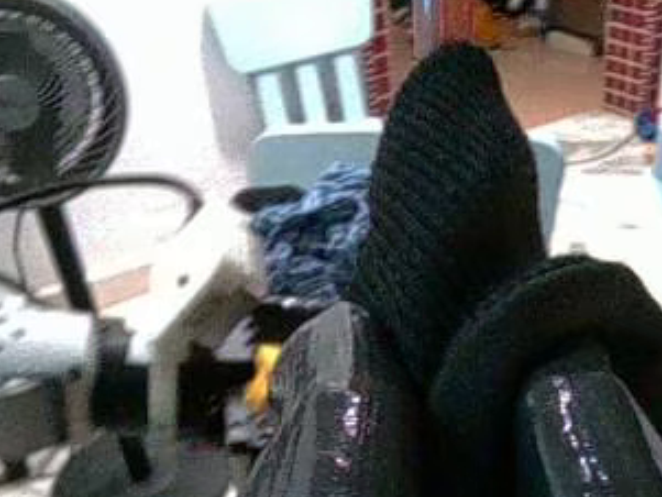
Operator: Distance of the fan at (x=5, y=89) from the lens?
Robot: Maybe 95.0 cm.
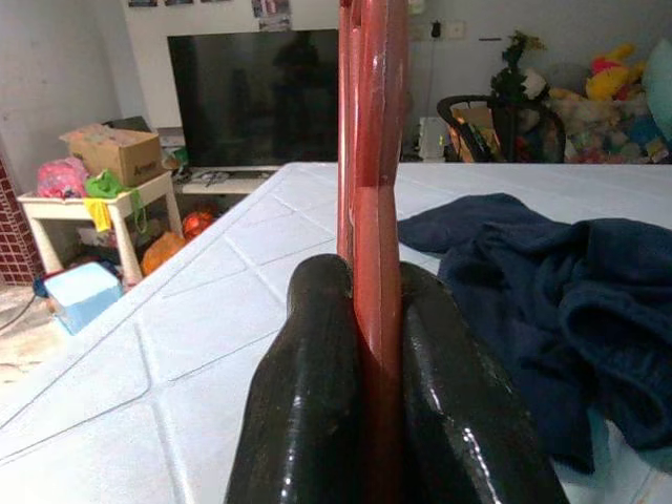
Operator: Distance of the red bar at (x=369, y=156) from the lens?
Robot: Maybe 8.4 cm.
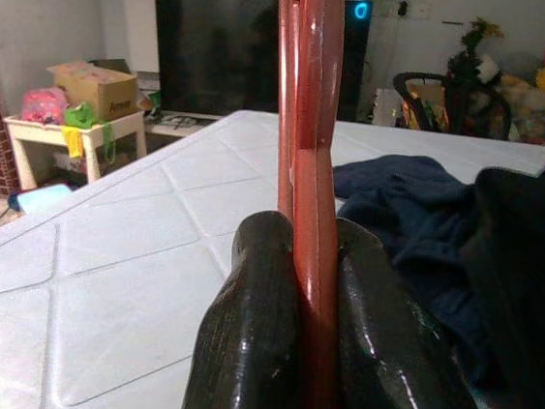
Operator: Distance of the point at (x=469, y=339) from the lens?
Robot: Maybe 19.0 cm.
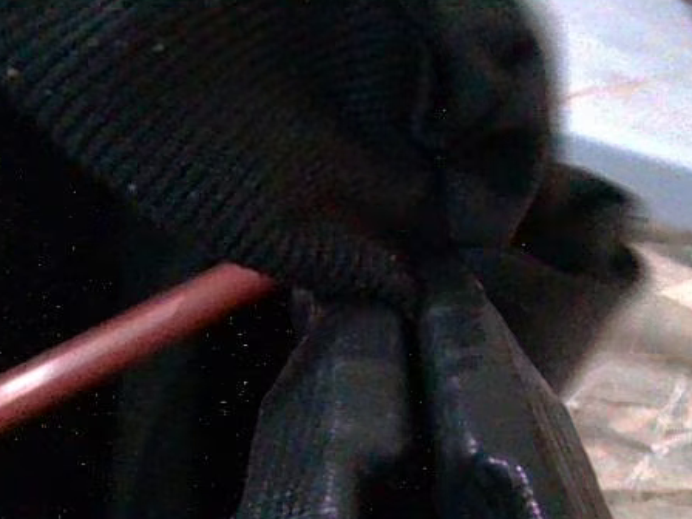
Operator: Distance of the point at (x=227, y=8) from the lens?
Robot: Maybe 6.6 cm.
